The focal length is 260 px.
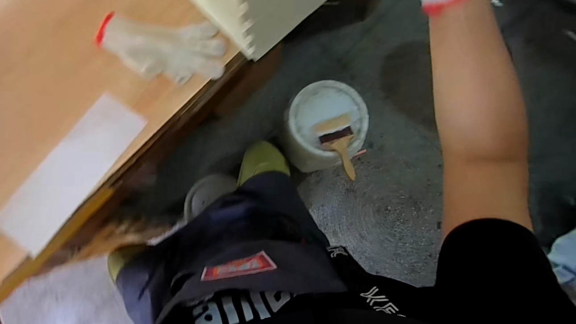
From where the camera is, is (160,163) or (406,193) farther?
(406,193)

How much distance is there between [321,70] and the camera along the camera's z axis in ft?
4.34

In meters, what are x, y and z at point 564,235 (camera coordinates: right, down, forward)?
(1.263, 0.337, 1.187)

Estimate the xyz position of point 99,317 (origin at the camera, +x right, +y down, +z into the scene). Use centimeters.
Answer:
(-82.2, 68.0, 113.6)

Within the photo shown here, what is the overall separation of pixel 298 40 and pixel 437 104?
1.05m

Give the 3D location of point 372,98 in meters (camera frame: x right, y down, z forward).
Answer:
(0.444, -0.334, 1.365)

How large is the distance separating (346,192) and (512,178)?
3.315 feet

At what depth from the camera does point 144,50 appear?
0.43 meters

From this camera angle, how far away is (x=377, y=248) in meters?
1.21

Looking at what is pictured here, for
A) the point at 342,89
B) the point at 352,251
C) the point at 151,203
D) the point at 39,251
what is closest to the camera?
the point at 39,251

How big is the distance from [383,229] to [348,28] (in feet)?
3.37

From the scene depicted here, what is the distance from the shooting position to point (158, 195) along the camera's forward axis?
44.10 inches

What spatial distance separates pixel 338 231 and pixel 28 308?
136.3cm

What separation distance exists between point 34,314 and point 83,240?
88.0cm

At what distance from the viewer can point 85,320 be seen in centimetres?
112.8

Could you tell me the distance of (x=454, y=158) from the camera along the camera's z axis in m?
0.31

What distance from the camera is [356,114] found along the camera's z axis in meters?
0.82

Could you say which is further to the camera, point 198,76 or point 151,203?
point 151,203

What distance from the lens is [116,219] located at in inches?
28.65

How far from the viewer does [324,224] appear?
122.2cm

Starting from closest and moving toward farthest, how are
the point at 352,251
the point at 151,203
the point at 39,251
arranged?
the point at 39,251
the point at 151,203
the point at 352,251

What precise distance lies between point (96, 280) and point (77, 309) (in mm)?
130

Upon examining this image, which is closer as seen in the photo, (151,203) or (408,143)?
(151,203)
